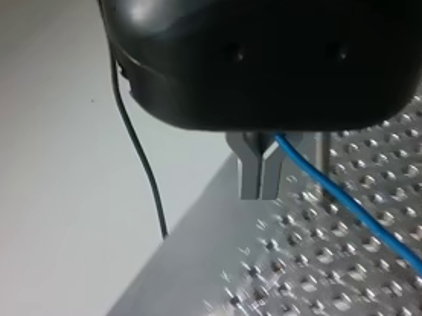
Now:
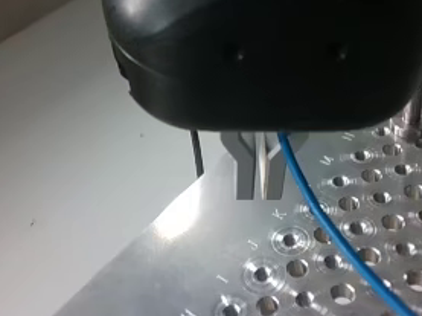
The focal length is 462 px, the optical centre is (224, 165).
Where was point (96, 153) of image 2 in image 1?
[48, 121]
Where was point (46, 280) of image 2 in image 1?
[12, 252]
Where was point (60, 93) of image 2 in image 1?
[2, 56]
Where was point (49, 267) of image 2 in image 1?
[14, 240]
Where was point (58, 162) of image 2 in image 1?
[10, 132]
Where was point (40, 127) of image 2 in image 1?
out of view
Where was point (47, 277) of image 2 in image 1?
[14, 249]
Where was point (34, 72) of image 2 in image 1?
out of view
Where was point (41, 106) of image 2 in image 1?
out of view
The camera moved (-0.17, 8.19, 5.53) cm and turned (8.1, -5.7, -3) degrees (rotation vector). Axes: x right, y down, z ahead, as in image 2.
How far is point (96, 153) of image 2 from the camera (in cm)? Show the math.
Same point in image 1: (48, 121)
Lens distortion: small
With the camera's turn undone = (48, 121) rotated by (-8.1, 5.7, 3) degrees = (100, 179)
Parallax in y = 179 - 153 = 26 px
Pixels from centre = 179 - 165 = 14 px
Depth = (focal length * move down - pixels from centre * move ahead) / parallax = (462 * 8.19 - 14 * 5.53) / 26 = (3783.78 - 77.42) / 26 = 3706.36 / 26 = 142.6 cm
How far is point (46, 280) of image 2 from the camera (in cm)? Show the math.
Same point in image 1: (12, 252)
Lens distortion: small
With the camera's turn undone = (12, 252) rotated by (-8.1, 5.7, 3) degrees = (53, 307)
Parallax in y = 307 - 280 = 27 px
Pixels from centre = 307 - 165 = 142 px
Depth = (focal length * move down - pixels from centre * move ahead) / parallax = (462 * 8.19 - 142 * 5.53) / 27 = (3783.78 - 785.26) / 27 = 2998.52 / 27 = 111.1 cm
